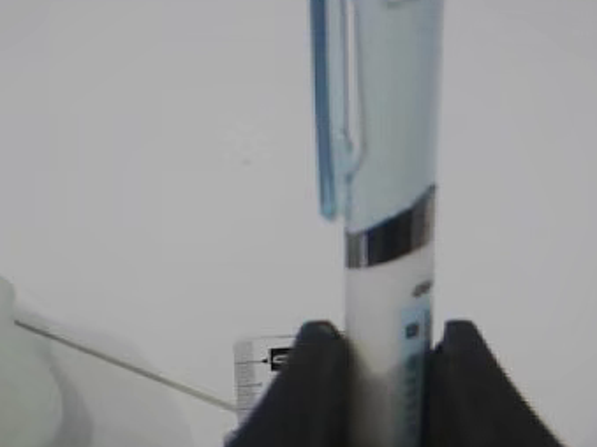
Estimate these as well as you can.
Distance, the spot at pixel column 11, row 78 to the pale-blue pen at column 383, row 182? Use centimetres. About 54.0 centimetres, straight-line.
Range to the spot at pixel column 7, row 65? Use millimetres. It's roughly 609 millimetres from the lens.
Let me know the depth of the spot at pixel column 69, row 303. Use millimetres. It's roughly 412 millimetres from the lens.
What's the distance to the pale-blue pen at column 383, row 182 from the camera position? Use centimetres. Depth: 10.1 centimetres.
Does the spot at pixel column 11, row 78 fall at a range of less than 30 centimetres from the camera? No
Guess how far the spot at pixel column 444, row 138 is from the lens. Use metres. The depth is 0.538 metres.
